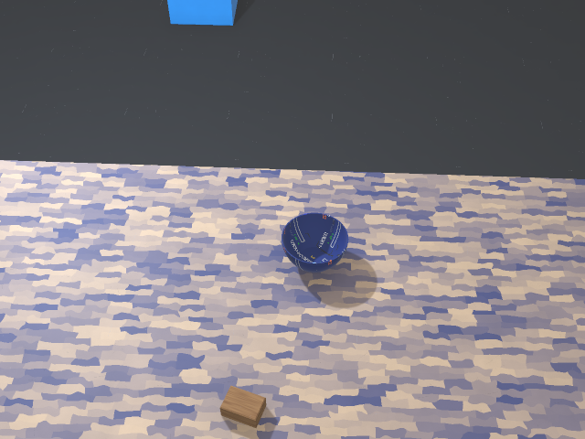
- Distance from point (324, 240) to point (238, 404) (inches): 11.4
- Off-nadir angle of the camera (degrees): 42
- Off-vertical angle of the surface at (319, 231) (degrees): 31
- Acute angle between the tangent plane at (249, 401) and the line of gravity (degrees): 90
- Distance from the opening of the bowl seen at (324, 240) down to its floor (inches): 1.9
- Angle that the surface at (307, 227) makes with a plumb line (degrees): 24
